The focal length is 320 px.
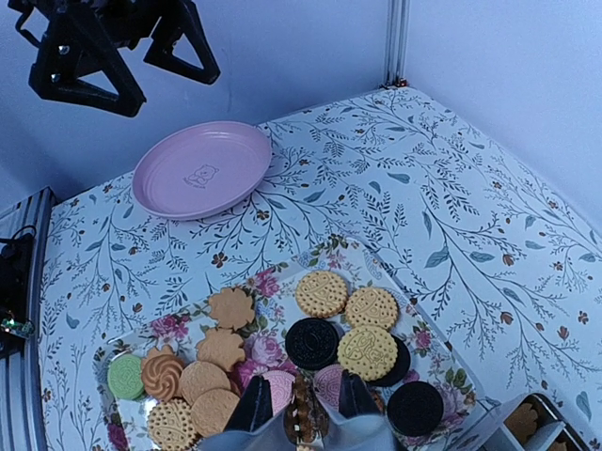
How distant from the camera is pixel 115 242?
1.182 ft

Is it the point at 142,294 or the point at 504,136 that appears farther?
the point at 504,136

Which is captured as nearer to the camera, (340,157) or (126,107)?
(126,107)

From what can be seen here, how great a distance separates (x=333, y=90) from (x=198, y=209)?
0.392 metres

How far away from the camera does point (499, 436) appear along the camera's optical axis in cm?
16.0

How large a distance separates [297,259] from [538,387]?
0.271m

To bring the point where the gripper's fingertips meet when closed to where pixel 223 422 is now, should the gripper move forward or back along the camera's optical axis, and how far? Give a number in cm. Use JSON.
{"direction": "forward", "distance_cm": 11.2}

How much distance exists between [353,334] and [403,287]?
0.081 m

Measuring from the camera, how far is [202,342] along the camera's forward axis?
0.258m

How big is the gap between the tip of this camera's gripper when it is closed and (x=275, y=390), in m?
0.164

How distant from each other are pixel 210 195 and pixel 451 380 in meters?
0.339

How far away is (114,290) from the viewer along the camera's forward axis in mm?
314

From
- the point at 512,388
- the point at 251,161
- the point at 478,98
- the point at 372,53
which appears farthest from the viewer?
the point at 372,53

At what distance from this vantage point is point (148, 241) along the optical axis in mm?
358

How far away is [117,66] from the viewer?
143mm

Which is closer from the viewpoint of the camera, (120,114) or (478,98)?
(120,114)

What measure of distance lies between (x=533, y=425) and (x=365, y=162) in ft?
1.204

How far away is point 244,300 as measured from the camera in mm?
286

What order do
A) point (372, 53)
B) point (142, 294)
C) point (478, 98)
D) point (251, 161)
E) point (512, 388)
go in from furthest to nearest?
point (372, 53) > point (478, 98) > point (251, 161) > point (142, 294) > point (512, 388)

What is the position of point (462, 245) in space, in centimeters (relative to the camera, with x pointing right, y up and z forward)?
(17.8, -2.4, 32.7)

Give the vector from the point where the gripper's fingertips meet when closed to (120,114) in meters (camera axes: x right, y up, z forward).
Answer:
(-0.109, 0.118, 0.069)

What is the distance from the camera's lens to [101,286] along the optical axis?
31.8 cm

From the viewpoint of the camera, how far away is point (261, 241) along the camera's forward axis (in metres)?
0.350

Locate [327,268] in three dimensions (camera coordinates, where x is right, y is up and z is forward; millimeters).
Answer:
(26, -44, 319)

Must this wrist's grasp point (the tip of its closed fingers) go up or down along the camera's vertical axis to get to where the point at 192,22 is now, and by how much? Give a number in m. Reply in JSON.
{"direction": "up", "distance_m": 0.214}

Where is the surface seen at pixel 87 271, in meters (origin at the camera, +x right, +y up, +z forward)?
(-0.264, -0.058, 0.332)

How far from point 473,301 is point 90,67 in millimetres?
390
